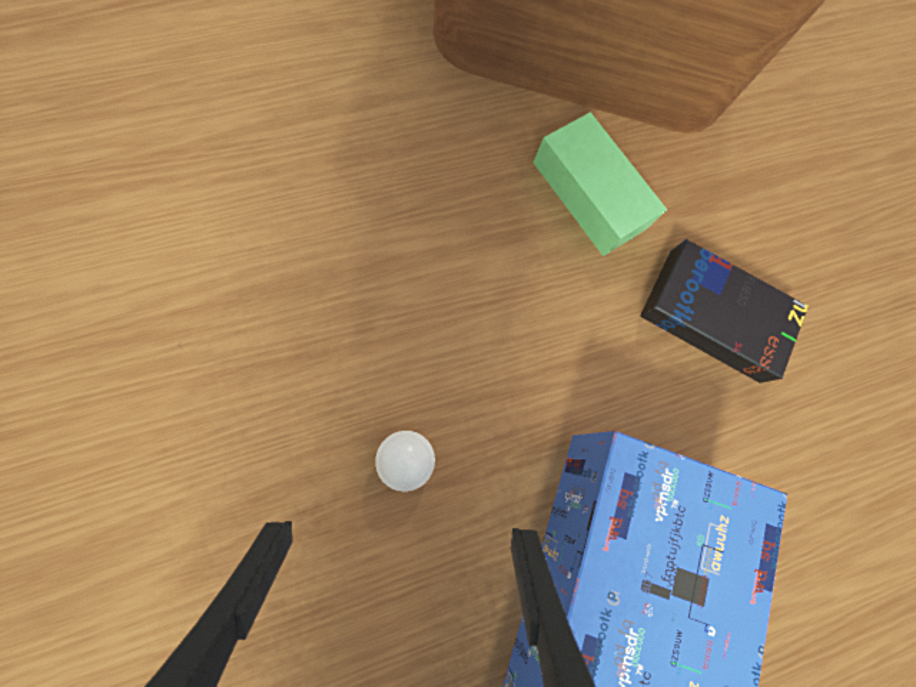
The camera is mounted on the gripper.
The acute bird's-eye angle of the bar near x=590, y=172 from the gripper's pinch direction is 54 degrees.
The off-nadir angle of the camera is 14 degrees.
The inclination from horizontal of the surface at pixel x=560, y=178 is 90 degrees.
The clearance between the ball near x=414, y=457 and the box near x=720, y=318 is 13.1 centimeters.
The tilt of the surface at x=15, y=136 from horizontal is 0 degrees.
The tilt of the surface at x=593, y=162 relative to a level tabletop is 0 degrees.
